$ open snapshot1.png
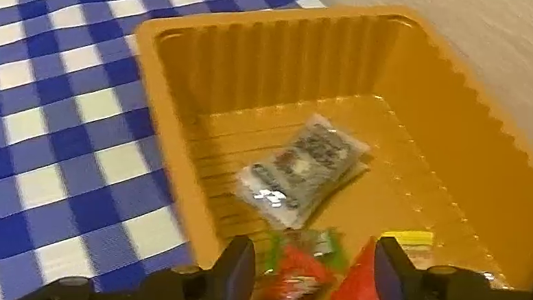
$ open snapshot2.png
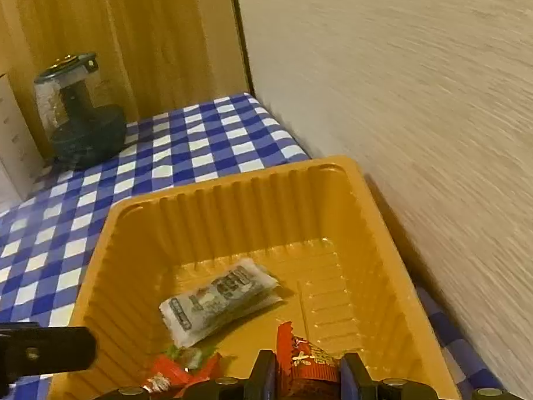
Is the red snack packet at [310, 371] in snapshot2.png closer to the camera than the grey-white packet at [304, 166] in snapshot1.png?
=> yes
